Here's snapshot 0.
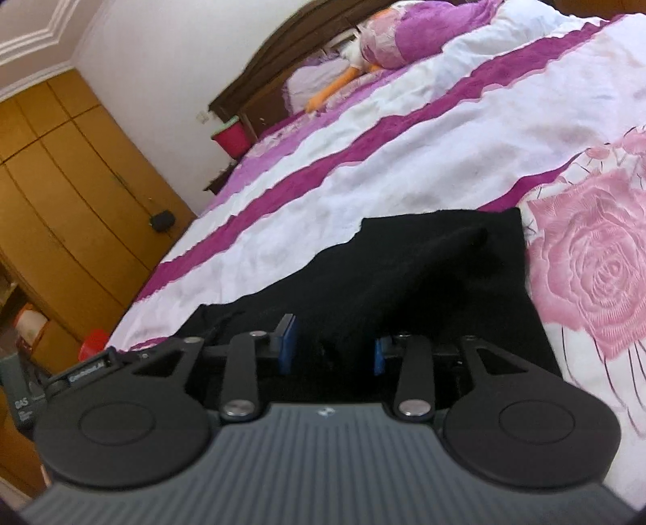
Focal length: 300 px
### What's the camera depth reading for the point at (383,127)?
0.47 meters.

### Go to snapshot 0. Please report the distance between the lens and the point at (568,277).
0.12 meters.

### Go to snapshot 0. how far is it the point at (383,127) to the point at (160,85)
2.35 meters.

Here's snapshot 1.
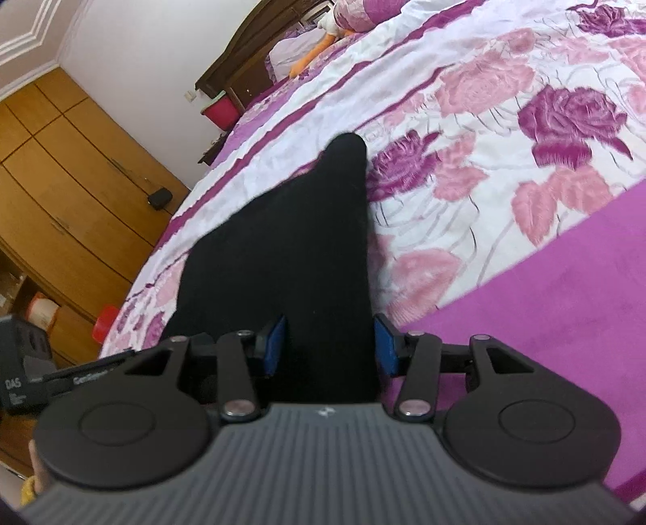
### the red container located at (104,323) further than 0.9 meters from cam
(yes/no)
Yes.

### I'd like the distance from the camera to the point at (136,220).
2.12 meters.

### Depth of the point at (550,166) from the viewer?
0.14 meters.

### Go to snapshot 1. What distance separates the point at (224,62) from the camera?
1.82 meters.

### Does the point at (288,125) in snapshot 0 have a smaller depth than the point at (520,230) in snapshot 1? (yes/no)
No.

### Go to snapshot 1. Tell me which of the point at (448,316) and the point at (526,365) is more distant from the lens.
The point at (448,316).

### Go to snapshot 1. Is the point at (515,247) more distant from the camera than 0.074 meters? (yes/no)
Yes.

